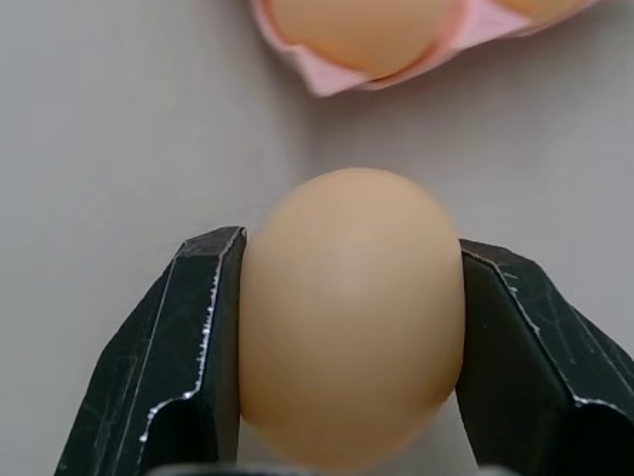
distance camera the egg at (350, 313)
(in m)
About 0.077 m from the camera.

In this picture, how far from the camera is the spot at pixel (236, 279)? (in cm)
It's about 8.5 cm away.

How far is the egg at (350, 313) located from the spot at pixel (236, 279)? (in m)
They're about 0.019 m apart.

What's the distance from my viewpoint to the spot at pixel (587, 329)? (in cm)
It's roughly 7.0 cm from the lens.

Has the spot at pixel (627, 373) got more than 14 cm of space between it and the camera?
no

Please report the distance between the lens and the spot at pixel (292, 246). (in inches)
3.3 in or so.

